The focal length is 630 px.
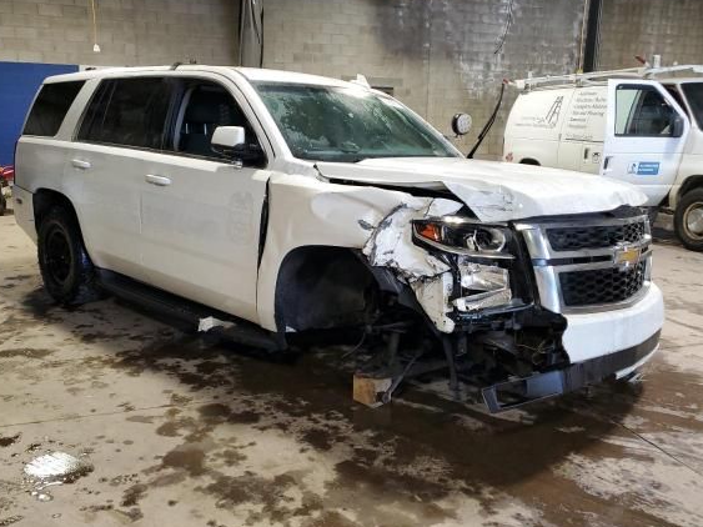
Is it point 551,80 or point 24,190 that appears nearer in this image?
point 24,190

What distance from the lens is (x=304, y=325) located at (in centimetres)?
357

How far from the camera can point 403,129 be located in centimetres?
431

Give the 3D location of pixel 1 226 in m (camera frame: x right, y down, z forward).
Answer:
(-5.08, -0.54, 9.06)

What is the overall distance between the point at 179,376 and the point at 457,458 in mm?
1825

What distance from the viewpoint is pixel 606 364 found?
9.76 ft

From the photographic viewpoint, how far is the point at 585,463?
3.02 metres

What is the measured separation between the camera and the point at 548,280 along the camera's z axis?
281 cm

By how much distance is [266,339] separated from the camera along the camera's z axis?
3.59 m

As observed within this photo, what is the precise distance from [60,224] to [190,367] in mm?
1969

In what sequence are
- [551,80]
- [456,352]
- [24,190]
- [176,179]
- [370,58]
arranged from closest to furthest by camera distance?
1. [456,352]
2. [176,179]
3. [24,190]
4. [551,80]
5. [370,58]

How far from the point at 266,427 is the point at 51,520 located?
3.65ft

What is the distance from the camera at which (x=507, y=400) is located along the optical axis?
144 inches

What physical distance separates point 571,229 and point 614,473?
3.79 feet

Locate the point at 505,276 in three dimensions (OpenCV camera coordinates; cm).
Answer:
(68, 6, 280)

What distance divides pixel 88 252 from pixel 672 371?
14.4ft

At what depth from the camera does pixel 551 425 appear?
3.40 metres

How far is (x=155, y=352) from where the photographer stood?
429 cm

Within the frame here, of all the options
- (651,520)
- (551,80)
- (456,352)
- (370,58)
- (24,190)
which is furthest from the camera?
(370,58)

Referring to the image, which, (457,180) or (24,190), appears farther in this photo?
(24,190)

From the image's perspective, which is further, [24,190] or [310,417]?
[24,190]

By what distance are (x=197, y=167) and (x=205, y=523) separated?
7.06ft

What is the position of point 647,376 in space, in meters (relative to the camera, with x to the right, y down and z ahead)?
(1.95, 0.74, 4.16)
